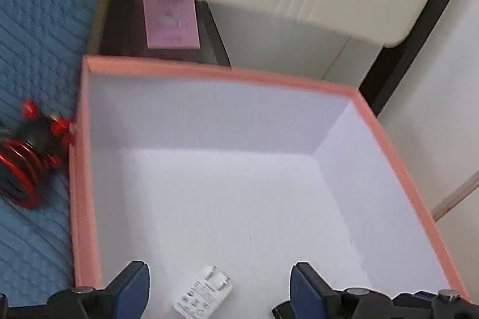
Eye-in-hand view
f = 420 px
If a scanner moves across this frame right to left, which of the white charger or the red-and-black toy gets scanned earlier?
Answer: The white charger.
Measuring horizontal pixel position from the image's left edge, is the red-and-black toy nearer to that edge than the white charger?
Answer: Yes.
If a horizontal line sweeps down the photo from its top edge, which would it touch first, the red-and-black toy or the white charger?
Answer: The red-and-black toy.
